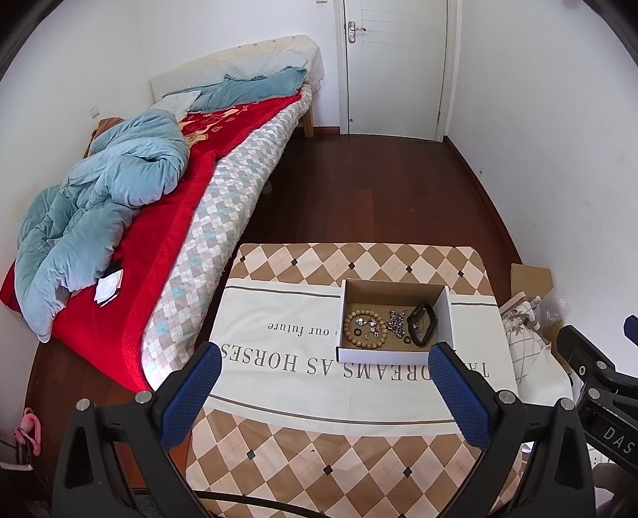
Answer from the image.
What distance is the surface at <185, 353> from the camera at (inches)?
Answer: Approximately 17.5in
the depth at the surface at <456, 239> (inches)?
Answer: Approximately 45.6in
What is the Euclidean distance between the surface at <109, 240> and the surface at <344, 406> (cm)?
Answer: Approximately 69.3cm
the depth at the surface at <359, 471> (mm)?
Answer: Approximately 266mm
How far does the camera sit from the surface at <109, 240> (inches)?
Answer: Approximately 20.0in
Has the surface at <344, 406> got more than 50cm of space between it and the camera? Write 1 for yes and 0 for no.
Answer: 0
